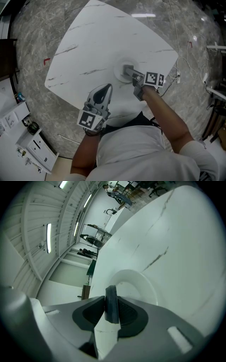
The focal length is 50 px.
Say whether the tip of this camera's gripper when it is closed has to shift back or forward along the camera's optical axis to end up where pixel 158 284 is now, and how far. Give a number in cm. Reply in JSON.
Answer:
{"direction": "back", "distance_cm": 4.1}

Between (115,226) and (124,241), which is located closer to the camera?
(124,241)

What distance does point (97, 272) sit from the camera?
411mm

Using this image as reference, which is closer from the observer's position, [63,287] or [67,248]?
[63,287]

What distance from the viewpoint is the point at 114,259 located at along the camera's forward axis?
211 millimetres

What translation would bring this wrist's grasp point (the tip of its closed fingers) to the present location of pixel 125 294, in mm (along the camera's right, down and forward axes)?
(39, 5, 15)

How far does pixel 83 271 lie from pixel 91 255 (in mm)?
1960

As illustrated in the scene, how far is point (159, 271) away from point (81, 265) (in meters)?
4.229

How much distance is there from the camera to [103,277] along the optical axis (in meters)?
0.266

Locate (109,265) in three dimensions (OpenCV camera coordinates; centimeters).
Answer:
(-0.9, -2.1, 23.8)

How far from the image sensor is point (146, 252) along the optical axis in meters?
0.098

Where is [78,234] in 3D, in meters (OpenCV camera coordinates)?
(-3.405, -3.705, 4.283)

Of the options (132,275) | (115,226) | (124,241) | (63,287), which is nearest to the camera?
(132,275)

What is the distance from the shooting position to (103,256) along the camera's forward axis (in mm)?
374

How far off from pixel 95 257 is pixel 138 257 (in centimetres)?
531.7

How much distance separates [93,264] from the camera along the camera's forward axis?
3.182 metres

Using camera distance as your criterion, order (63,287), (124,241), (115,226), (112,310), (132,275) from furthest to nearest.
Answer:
(63,287) > (115,226) > (124,241) > (132,275) > (112,310)

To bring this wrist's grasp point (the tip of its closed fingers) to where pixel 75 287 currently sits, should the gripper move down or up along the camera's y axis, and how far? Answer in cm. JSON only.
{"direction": "down", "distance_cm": 81.4}

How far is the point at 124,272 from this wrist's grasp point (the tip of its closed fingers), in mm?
65

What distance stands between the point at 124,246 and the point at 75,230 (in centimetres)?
568.2

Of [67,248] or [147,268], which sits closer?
[147,268]

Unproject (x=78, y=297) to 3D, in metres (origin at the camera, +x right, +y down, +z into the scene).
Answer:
(-1.576, 1.250, 2.123)

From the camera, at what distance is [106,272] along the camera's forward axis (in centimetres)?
25.3

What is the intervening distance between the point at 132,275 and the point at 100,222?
6120mm

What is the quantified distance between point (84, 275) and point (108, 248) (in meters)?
3.579

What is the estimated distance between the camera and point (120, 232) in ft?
0.756

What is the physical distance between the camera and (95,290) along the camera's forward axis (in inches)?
13.74
